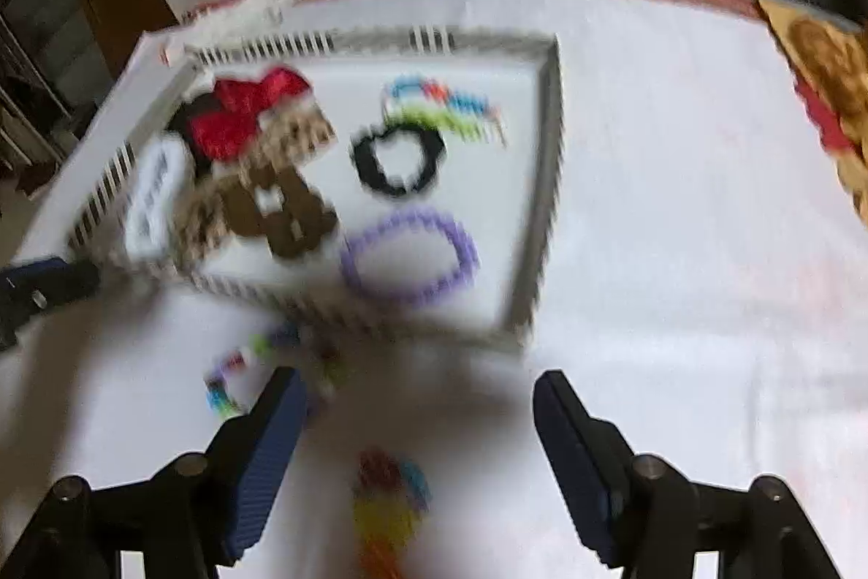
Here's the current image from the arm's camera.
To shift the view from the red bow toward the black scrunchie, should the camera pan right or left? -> right
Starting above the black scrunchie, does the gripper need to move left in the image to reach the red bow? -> yes
